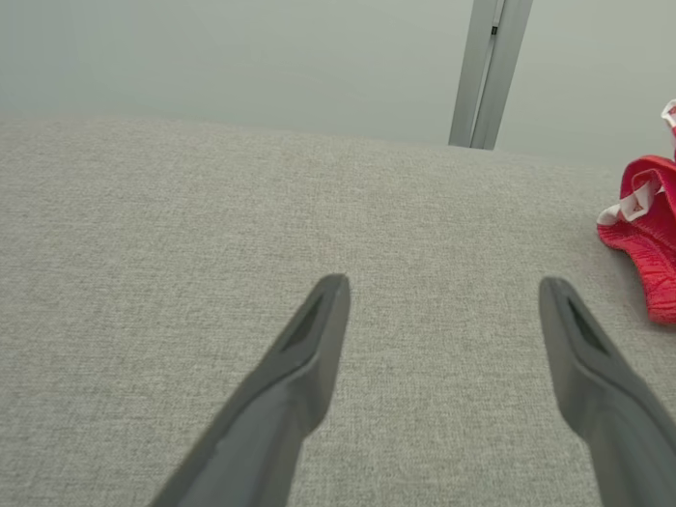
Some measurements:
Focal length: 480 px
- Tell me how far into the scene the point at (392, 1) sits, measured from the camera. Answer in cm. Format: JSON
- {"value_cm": 61.3}
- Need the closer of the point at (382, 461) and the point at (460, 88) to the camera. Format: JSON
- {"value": "point at (382, 461)"}
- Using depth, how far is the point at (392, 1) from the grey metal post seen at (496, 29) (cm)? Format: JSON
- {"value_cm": 14.8}
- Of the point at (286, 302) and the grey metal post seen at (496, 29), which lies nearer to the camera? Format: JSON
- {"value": "point at (286, 302)"}
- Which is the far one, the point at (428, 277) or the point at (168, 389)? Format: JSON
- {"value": "point at (428, 277)"}
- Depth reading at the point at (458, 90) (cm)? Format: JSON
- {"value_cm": 67.2}
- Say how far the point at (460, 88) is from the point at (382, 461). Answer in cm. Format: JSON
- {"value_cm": 61.4}
